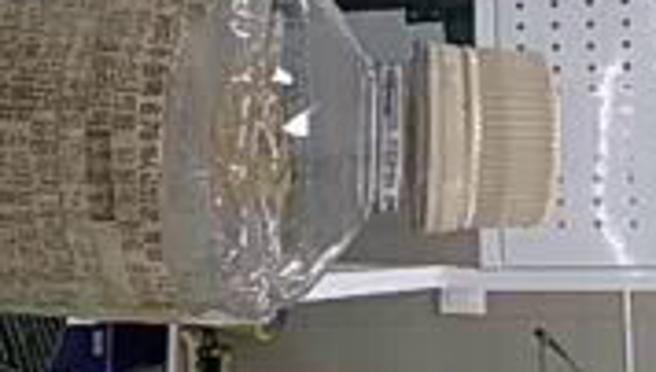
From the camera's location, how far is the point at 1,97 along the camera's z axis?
0.112 metres

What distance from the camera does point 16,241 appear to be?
0.116 m

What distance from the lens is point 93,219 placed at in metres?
0.112

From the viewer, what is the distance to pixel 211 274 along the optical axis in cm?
11.8

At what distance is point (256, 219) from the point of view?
0.121 metres

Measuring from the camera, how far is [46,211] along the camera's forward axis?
0.113 m

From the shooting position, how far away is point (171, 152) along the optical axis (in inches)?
4.31

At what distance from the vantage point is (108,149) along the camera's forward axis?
109 millimetres

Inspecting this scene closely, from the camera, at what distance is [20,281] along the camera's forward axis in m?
0.120
